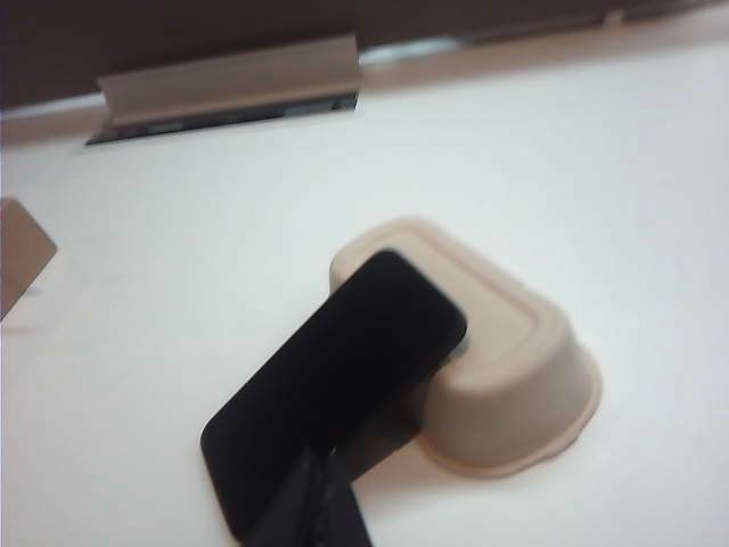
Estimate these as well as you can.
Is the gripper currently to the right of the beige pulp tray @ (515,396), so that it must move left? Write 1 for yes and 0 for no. 0
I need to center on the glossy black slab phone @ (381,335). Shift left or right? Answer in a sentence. I'd say right.
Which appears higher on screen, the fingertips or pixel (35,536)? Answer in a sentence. In the camera image, the fingertips appear higher than pixel (35,536).
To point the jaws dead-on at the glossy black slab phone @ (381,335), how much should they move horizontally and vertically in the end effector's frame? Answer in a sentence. Move the gripper 1.1cm right and 8.9cm down.
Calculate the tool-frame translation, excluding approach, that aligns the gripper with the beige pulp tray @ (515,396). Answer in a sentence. Go 7.6cm right and 10.0cm down.
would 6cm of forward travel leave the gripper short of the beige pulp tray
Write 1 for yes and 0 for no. 1
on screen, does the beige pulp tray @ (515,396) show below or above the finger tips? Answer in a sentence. In the photo, the beige pulp tray @ (515,396) is above the finger tips.
